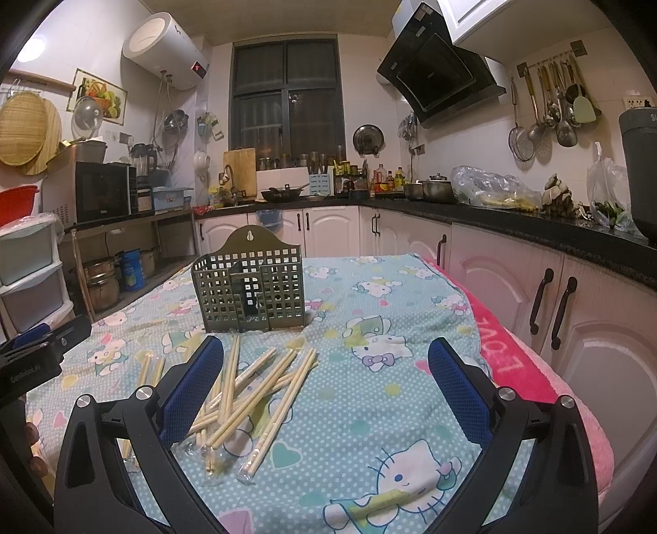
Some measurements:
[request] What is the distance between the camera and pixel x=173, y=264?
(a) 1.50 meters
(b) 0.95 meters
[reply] (a) 1.50 meters
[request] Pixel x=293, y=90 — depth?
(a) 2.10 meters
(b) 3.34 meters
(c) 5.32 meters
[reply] (a) 2.10 meters
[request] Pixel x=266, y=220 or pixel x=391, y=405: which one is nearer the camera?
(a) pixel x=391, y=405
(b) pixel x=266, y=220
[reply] (a) pixel x=391, y=405
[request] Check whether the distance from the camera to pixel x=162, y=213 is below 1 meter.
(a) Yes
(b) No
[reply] (b) No
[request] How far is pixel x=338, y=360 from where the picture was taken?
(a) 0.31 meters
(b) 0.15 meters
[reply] (a) 0.31 meters
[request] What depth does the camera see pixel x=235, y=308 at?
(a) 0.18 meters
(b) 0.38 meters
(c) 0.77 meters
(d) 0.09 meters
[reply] (b) 0.38 meters
